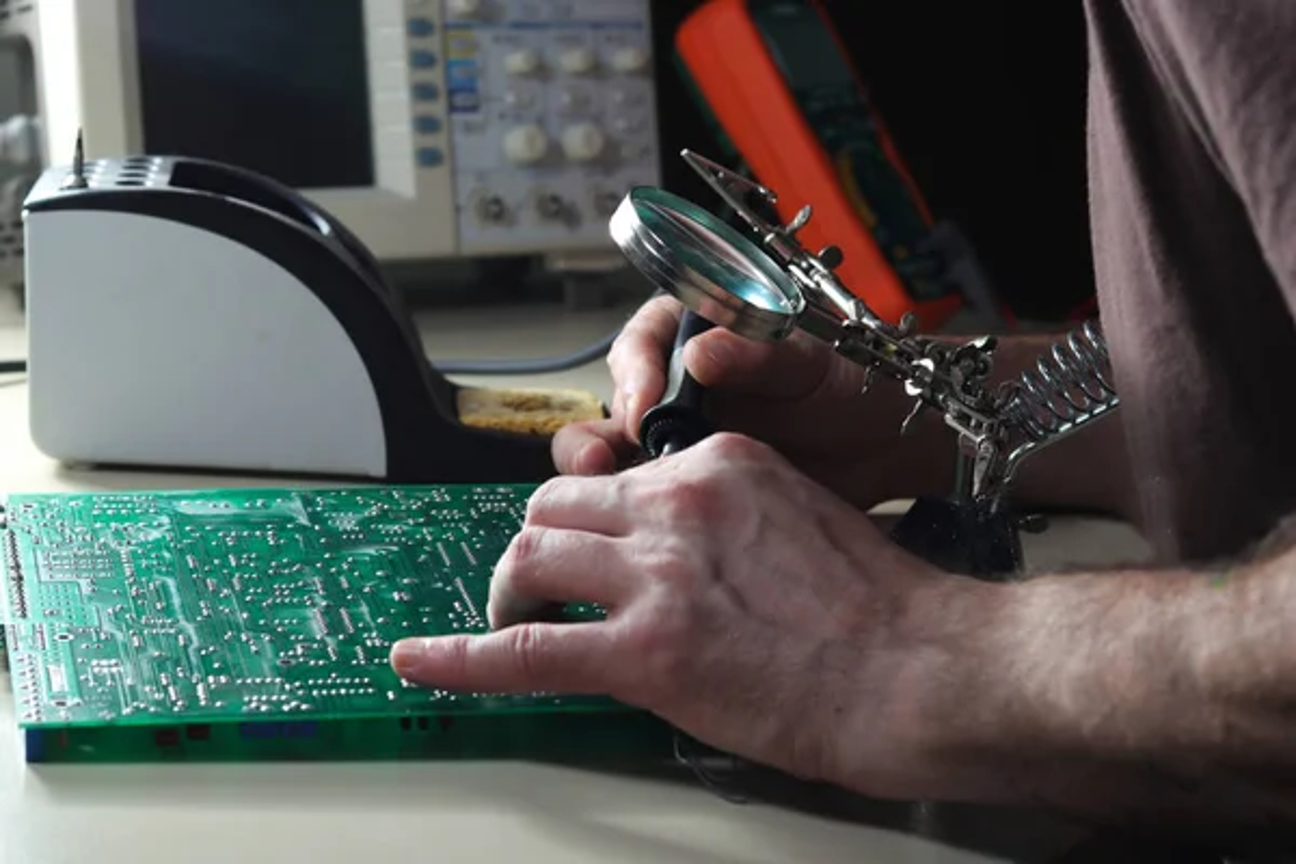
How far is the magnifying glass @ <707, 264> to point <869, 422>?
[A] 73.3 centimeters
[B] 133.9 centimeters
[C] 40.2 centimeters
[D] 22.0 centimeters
[D]
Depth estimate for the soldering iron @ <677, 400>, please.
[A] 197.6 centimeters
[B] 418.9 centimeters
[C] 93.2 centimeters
[C]
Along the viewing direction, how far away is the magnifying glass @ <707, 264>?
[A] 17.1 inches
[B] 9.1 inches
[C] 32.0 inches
[C]
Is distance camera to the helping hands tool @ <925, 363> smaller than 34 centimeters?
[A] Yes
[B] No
[B]
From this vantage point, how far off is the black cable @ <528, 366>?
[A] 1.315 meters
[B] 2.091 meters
[A]
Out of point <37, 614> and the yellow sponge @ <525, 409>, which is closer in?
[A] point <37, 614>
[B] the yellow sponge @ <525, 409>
[A]
